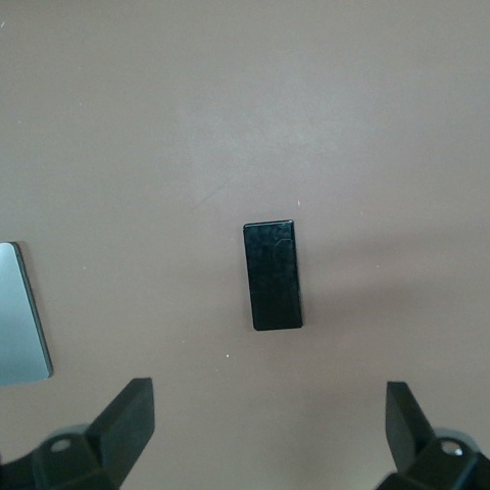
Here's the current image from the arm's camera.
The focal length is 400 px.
Distance from the claw tips to the phone is estimated at 40.4 centimetres.
